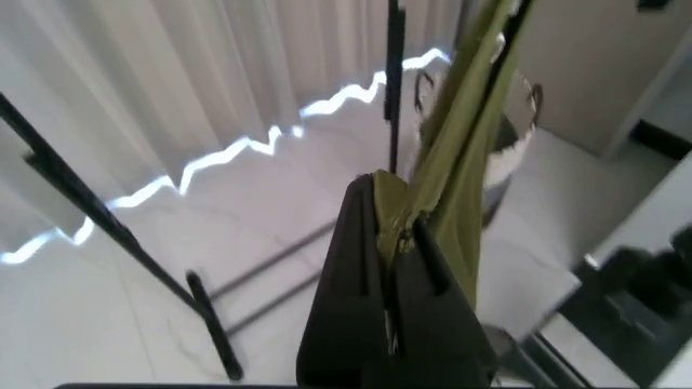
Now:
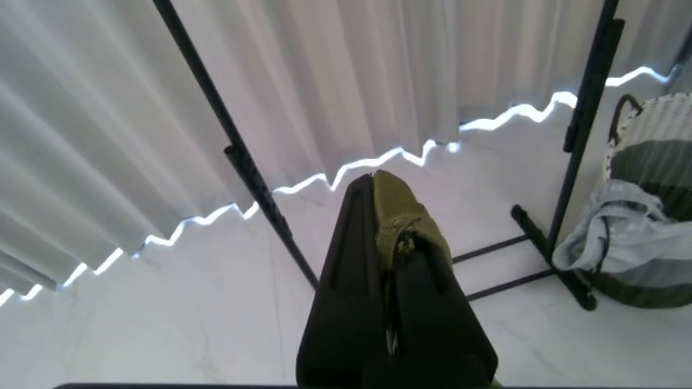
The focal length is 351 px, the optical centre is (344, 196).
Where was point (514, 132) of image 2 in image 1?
[349, 113]
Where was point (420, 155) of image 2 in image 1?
[267, 142]
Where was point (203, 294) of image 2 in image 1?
[33, 345]
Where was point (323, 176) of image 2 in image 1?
[168, 179]
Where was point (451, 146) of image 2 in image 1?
[295, 131]
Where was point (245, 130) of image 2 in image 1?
[54, 138]
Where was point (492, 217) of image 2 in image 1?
[341, 190]
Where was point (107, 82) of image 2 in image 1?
out of view
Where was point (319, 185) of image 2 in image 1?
[166, 191]
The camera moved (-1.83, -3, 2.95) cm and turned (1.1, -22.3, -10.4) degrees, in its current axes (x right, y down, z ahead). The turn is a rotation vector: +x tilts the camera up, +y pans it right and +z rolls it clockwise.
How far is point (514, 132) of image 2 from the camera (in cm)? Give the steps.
In image 1: (349, 113)
Lens distortion: small
Corrected for the turn = (349, 113) rotated by (-1.1, 22.3, 10.4) degrees = (509, 128)
Disparity in x = 509 - 514 = -5 px, too small to triangulate
Depth by eye ~ 156.3 cm
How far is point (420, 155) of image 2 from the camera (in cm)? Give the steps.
In image 1: (267, 142)
Lens distortion: small
Corrected for the turn = (267, 142) rotated by (-1.1, 22.3, 10.4) degrees = (415, 149)
Disparity in y = 149 - 155 = -6 px, too small to triangulate
Depth by eye ~ 157.7 cm
